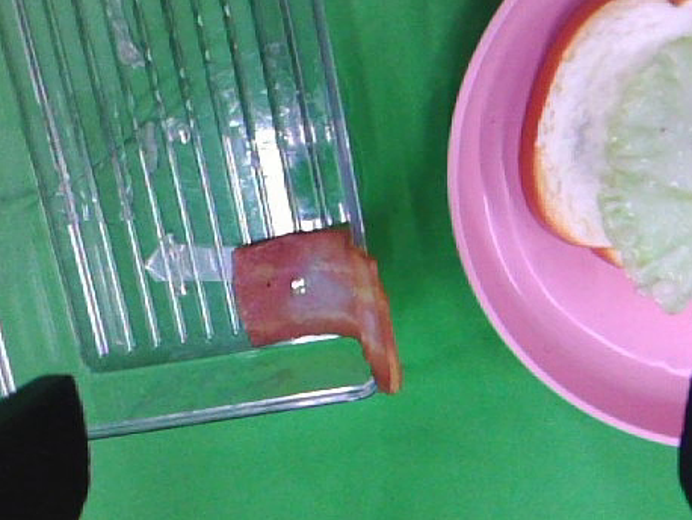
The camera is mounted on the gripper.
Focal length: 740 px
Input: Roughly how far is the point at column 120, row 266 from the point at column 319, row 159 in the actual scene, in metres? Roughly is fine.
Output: 0.09 m
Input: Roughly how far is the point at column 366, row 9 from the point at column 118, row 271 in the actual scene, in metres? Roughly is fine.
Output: 0.14 m
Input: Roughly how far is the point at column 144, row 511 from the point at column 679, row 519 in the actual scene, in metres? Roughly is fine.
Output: 0.23 m
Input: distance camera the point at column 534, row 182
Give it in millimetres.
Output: 270 mm
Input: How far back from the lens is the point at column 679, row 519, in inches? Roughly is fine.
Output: 13 in
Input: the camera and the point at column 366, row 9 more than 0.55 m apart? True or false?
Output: false
